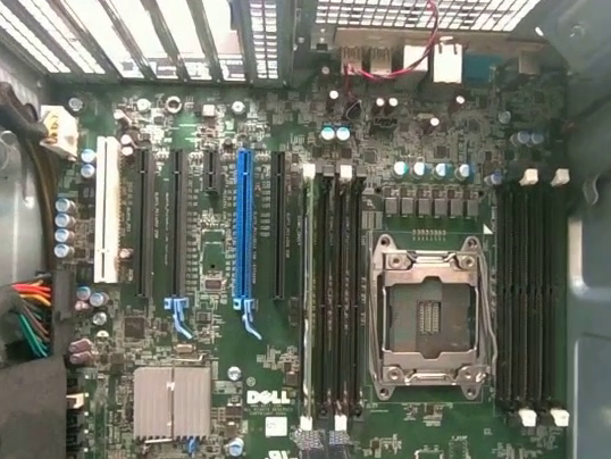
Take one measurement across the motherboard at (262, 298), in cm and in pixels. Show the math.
Physical span ≈ 30.2 cm
Edge pixels: (76, 305), (563, 288)
Apparent span = √((563 - 76)² + (305 - 288)²) = 487 px
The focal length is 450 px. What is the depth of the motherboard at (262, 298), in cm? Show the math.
Depth = focal length · physical span / apparent span = 450 · 30.2 / 487 = 27.9 cm
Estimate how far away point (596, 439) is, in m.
0.261
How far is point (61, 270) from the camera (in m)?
0.260
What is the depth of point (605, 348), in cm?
25.5
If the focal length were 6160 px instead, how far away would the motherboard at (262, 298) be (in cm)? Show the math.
Depth = focal length · physical span / apparent span = 6160 · 30.2 / 487 = 382.0 cm
